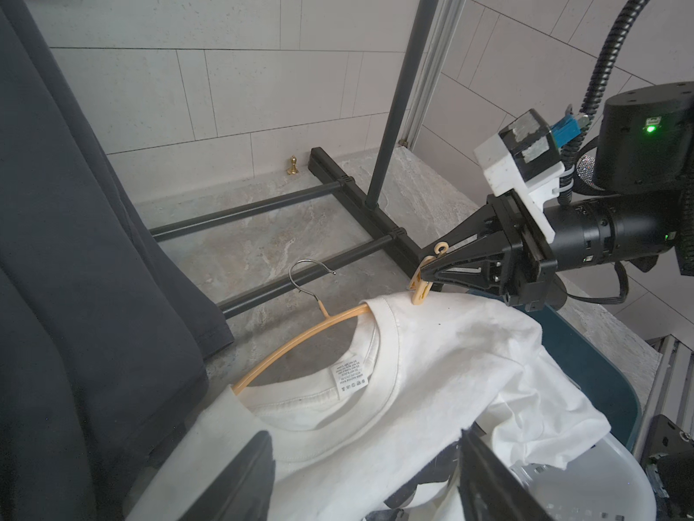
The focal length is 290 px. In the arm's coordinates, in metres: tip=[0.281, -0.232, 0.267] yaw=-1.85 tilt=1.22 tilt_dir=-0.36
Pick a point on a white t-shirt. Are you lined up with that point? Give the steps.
White t-shirt: at (455, 361)
Spot straight below the gripper: (322, 499)
Error right in the picture ≈ 0.117 m
Error up in the picture ≈ 0.103 m
Picture right, in the arm's axes = (cos(yaw), sin(yaw)) = (cos(-1.85), sin(-1.85)) = (-0.276, -0.961)
Picture up, in the arm's axes = (-sin(yaw), cos(yaw)) = (0.961, -0.276)
Move = error right × picture right + error up × picture up = 0.117 × (-0.276, -0.961) + 0.103 × (0.961, -0.276) = (0.067, -0.141) m
Target = tip + move = (0.281, -0.232) + (0.067, -0.141) = (0.348, -0.373) m
Length of the move = √(0.067² + (-0.141)²) = 0.156 m
Lined up (within 0.02 m)? 0.156 ≥ 0.02, so no
